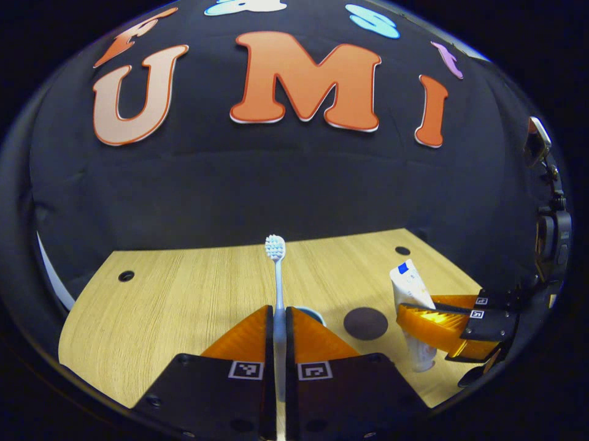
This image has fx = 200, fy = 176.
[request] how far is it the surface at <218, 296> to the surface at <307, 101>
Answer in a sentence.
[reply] The distance is about 55.3 cm.
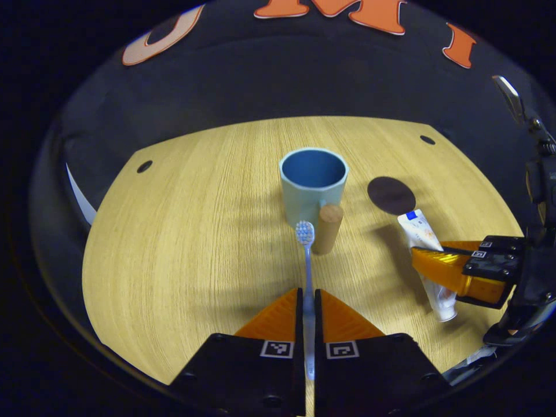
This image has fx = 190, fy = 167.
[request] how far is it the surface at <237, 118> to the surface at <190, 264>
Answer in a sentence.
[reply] The distance is about 41.3 cm.
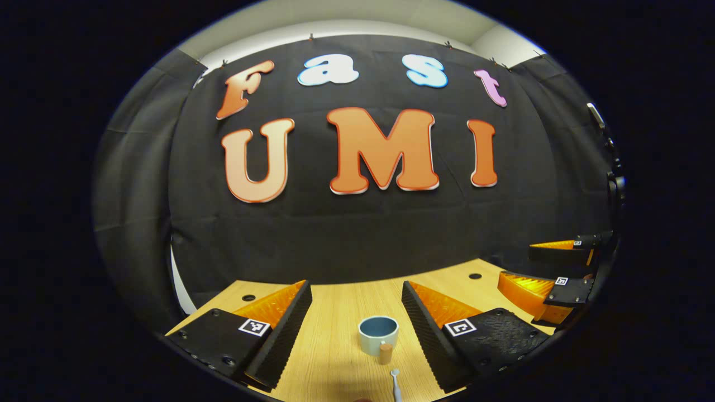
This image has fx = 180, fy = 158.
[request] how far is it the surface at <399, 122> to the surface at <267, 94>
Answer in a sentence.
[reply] The distance is about 42.4 cm.
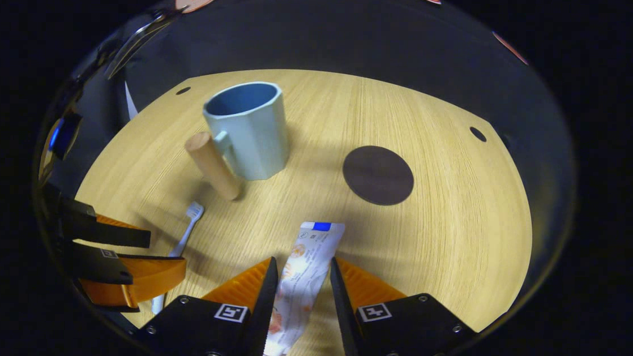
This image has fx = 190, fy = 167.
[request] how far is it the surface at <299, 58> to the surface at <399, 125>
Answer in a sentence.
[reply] The distance is about 32.5 cm.
